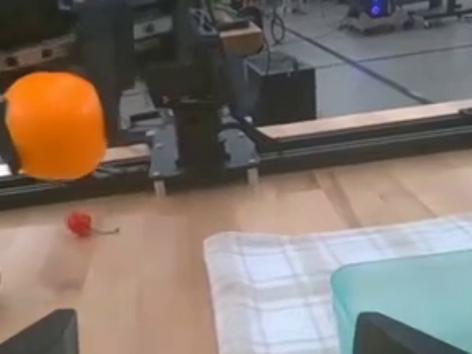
Which way, right or left, should the orange at (53,113) be shifted to be centred horizontally in the image? Answer in JSON. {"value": "right"}
At a 7 cm opening, is the orange at (53,113) too wide for the gripper fingers? Answer in JSON. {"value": false}
